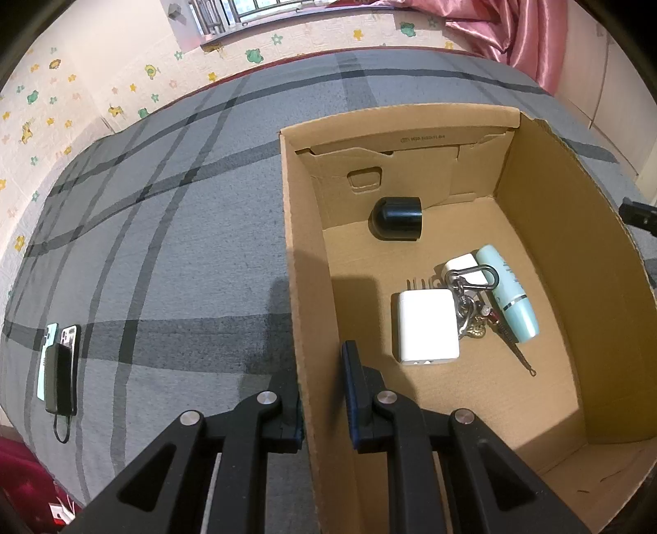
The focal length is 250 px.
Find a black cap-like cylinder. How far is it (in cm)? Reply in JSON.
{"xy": [395, 219], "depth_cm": 19.9}
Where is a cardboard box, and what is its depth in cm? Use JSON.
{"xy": [491, 175], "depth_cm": 19.9}
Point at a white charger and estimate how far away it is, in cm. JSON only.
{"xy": [427, 314], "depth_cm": 16.2}
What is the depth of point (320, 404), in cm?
8.5
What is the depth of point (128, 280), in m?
0.27
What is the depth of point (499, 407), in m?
0.14
